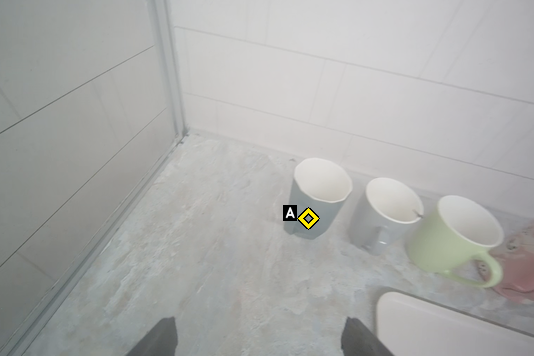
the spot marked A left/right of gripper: Right.
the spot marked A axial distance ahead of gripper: 0.24 m.
